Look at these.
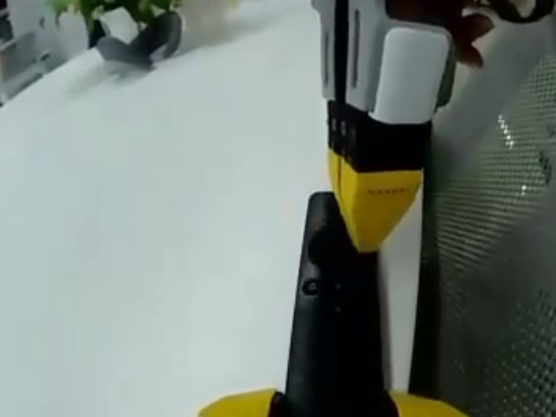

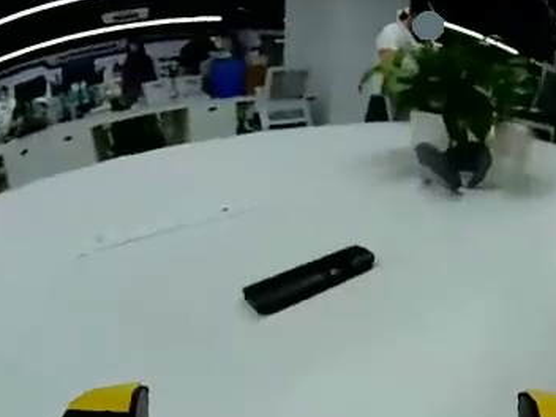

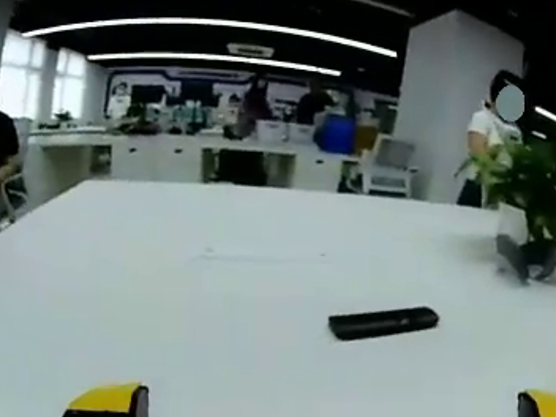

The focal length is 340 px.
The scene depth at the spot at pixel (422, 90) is 2837 mm.
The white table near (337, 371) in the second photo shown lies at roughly 235 mm from the camera.
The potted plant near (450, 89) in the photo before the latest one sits 581 mm from the camera.
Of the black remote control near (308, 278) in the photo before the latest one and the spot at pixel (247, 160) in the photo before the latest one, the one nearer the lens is the black remote control near (308, 278) in the photo before the latest one.
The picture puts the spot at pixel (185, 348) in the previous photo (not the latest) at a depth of 267 mm.
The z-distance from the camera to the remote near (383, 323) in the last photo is 374 mm.
